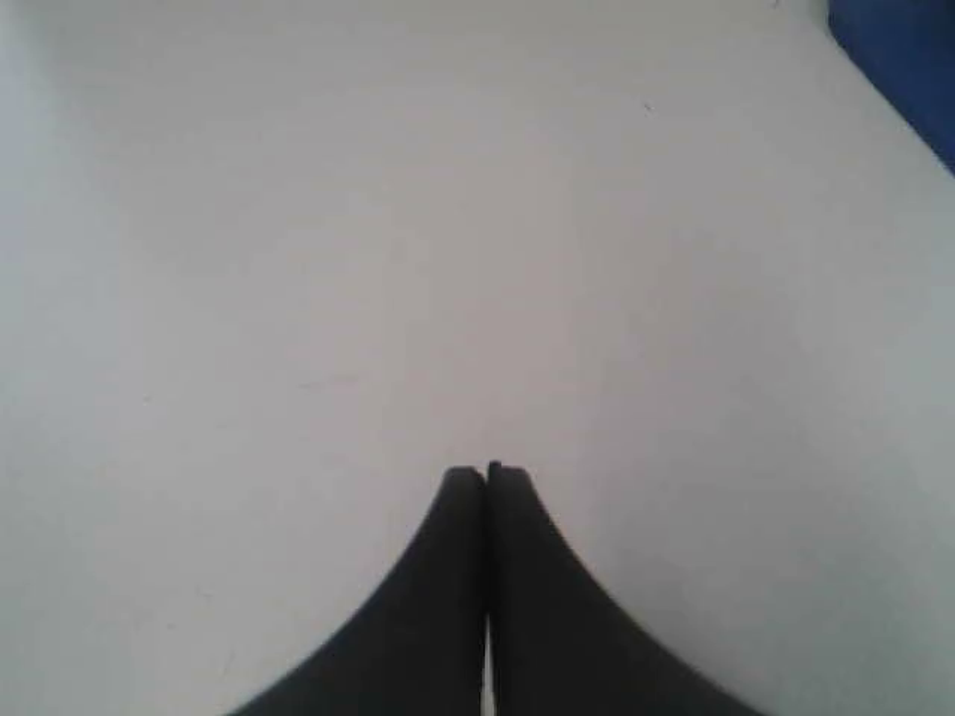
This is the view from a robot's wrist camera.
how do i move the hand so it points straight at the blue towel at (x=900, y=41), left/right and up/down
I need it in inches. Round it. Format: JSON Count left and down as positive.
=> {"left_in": -9, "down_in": -3}
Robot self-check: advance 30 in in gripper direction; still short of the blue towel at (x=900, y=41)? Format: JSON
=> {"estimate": false}
